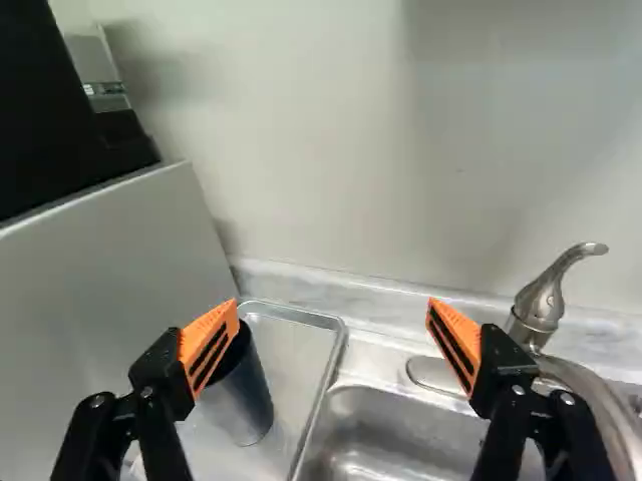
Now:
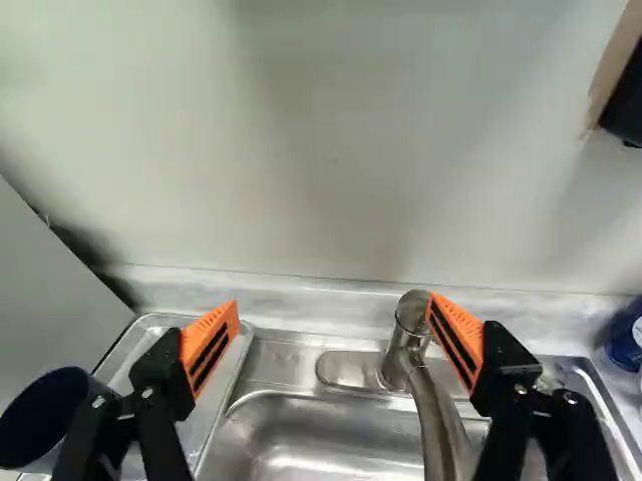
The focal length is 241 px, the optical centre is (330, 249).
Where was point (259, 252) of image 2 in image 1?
[363, 252]
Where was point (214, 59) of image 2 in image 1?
[381, 93]
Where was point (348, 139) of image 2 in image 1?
[476, 155]
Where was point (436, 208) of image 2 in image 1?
[547, 220]
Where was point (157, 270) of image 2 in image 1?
[266, 262]
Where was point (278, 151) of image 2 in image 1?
[410, 164]
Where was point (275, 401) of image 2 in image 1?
[366, 394]
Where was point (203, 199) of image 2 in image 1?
[330, 202]
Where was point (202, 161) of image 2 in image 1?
[342, 170]
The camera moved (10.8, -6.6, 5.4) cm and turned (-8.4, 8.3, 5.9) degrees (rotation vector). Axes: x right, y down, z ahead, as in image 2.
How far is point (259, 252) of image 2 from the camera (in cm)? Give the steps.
In image 1: (363, 252)
Lens distortion: small
Without the rotation = (363, 252) rotated by (8.4, -8.3, -5.9) degrees = (326, 215)
Disparity in x = 326 - 259 = 67 px
Pixels from centre = 326 - 330 = -4 px
Depth = (focal length × move right - pixels from centre × move ahead) / disparity = (241 × 10.8 - (-4) × 5.4) / 67 = (2602.8 - (-21.6)) / 67 = 2624.4 / 67 = 39.2 cm
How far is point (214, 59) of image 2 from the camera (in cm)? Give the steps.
In image 1: (381, 93)
Lens distortion: small
Without the rotation = (381, 93) rotated by (8.4, -8.3, -5.9) degrees = (329, 37)
Disparity in x = 329 - 214 = 115 px
Pixels from centre = 329 - 330 = -1 px
Depth = (focal length × move right - pixels from centre × move ahead) / disparity = (241 × 10.8 - (-1) × 5.4) / 115 = (2602.8 - (-5.4)) / 115 = 2608.2 / 115 = 22.7 cm
